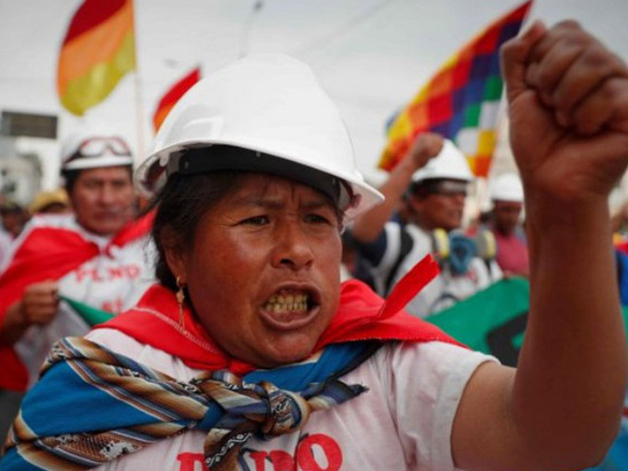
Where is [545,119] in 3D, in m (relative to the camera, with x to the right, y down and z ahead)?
(0.34, -0.17, 0.97)

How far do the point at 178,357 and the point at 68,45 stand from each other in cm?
512

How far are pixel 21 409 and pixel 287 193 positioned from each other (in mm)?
768

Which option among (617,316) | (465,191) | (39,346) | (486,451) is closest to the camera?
(617,316)

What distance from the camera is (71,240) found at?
374cm

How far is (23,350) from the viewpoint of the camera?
3.64 meters

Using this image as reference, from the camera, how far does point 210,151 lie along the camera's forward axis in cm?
152

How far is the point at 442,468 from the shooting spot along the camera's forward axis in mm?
1396

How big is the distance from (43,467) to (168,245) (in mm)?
606

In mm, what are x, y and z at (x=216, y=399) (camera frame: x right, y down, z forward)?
(-210, 353, 1418)

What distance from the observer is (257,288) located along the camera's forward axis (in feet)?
4.85

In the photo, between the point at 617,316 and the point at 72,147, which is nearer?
the point at 617,316

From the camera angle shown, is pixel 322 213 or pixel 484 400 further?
pixel 322 213

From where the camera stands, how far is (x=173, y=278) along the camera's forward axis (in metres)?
1.77

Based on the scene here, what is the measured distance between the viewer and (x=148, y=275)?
2.53 meters

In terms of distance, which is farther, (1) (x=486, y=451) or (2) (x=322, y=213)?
(2) (x=322, y=213)

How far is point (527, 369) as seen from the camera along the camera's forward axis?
1.12 meters

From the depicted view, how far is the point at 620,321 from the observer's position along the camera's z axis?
3.51 ft

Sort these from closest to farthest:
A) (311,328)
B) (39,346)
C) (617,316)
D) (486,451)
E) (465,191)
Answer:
(617,316), (486,451), (311,328), (39,346), (465,191)

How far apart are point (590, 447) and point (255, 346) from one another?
2.33 feet

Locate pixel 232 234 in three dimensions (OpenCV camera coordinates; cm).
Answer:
(-19, 0, 150)

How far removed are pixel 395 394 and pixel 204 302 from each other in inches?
19.5

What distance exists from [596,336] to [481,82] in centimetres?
454
